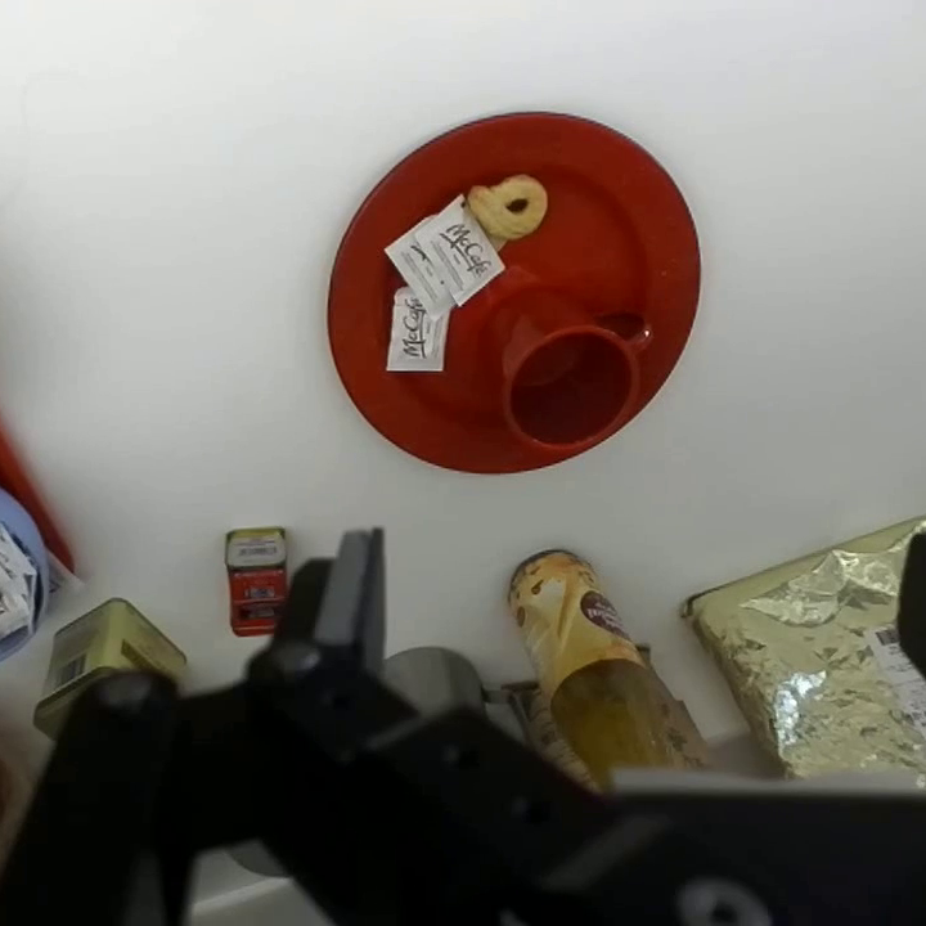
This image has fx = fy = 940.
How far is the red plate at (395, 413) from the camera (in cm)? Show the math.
Actual size ≈ 26.4 cm
Opposite edges: (378, 428), (649, 157)
Apparent size = √((649 − 378)² + (428 − 157)²) = 383 px
Depth = focal length × actual size / apparent size = 940 × 26.4 / 383 = 64.8 cm
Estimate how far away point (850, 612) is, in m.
0.796
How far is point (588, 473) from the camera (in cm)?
75.9
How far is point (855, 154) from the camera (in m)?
0.648
